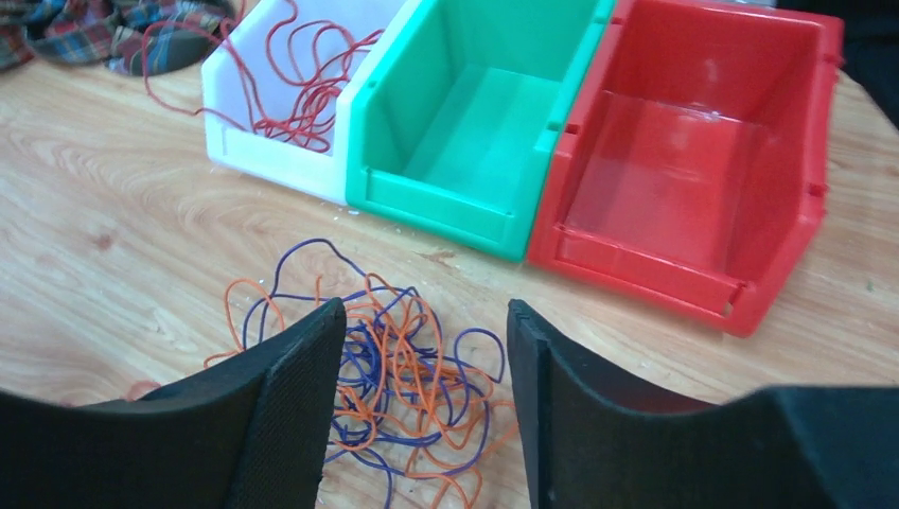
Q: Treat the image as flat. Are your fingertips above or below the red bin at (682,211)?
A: below
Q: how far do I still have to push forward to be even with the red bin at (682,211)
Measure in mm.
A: 127 millimetres
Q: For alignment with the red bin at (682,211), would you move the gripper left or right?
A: right
